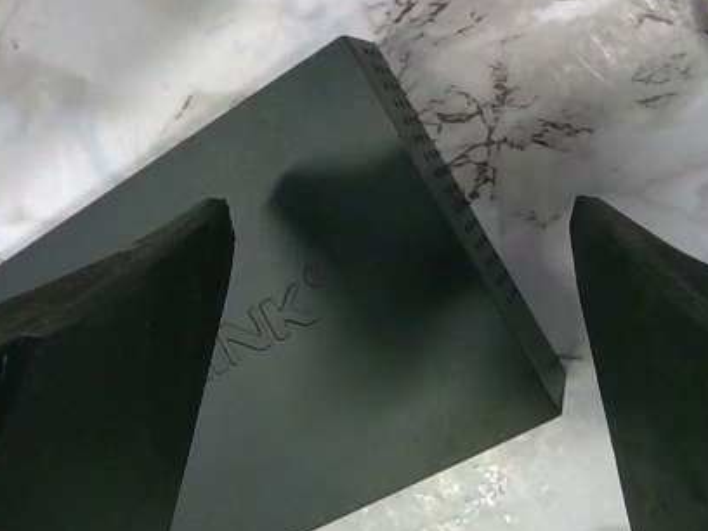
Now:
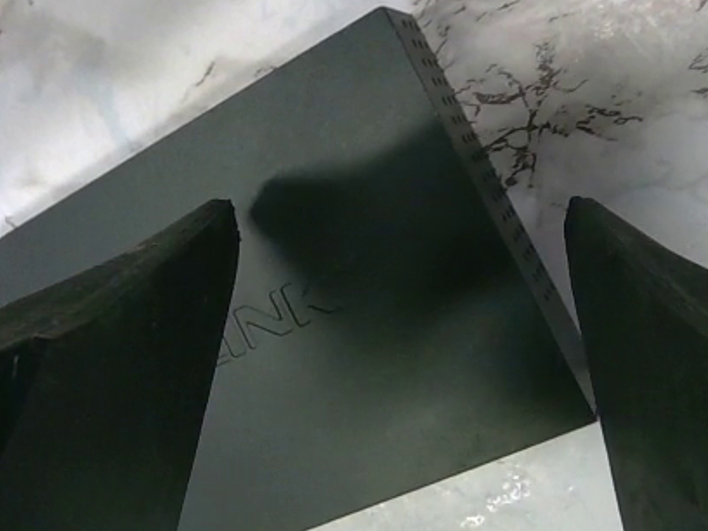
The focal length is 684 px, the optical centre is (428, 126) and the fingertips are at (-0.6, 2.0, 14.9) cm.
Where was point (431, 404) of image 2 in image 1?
[406, 407]
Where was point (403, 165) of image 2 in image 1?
[369, 181]
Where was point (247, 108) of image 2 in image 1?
[222, 134]
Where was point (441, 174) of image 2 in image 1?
[405, 187]
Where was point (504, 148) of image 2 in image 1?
[465, 163]
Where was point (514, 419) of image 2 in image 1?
[483, 418]
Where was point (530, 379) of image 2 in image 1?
[496, 379]
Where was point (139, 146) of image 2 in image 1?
[121, 178]
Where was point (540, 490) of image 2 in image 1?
[516, 491]
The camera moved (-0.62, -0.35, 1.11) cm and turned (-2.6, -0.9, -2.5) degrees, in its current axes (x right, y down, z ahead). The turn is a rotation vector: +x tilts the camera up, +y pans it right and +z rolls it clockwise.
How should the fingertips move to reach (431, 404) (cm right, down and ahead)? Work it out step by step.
Match in image 1: (406, 407)
Lens distortion: small
With the camera's turn undone = (406, 407) rotated by (2.6, 0.9, 2.5) degrees = (406, 370)
Shift in y = 370 - 404 = -34 px
Pixels from centre = 370 - 126 = 244 px
Depth = (focal length · move down - pixels from centre · move ahead) / shift = (684 · (-0.35) - 244 · 1.11) / (-34) = (-239.4 - 270.84) / (-34) = -510.24 / (-34) = 15.0 cm
Right of the camera = (x - centre x) · depth / focal length = (431 - 428) · 15.0 / 684 = 0.1 cm
Down from the camera = (y - centre y) · depth / focal length = (404 - 126) · 15.0 / 684 = 6.1 cm
From the fingertips = (right, down, depth) - fingertips = (0.1, 6.1, 15.0) - (-0.6, 2.0, 14.9) = (0.7, 4.1, 0.1) cm
Would the fingertips close on that exact spot? no
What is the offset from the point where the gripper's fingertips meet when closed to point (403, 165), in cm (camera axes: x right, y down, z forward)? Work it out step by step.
Match in image 1: (369, 181)
Lens distortion: small
With the camera's turn undone = (369, 181) rotated by (2.6, 0.9, 2.5) degrees = (378, 147)
Shift in x = 378 - 403 = -25 px
Pixels from centre = 378 - 428 = -50 px
Depth = (focal length · move right - pixels from centre · move ahead) / shift = (684 · (-0.62) - (-50) · 1.11) / (-25) = (-424.08 - (-55.5)) / (-25) = -368.58 / (-25) = 14.7 cm
Right of the camera = (x - centre x) · depth / focal length = (403 - 428) · 14.7 / 684 = -0.5 cm
Down from the camera = (y - centre y) · depth / focal length = (165 - 126) · 14.7 / 684 = 0.8 cm
From the fingertips = (right, down, depth) - fingertips = (-0.5, 0.8, 14.7) - (-0.6, 2.0, 14.9) = (0.1, -1.2, -0.2) cm
Would the fingertips close on that exact spot? maybe
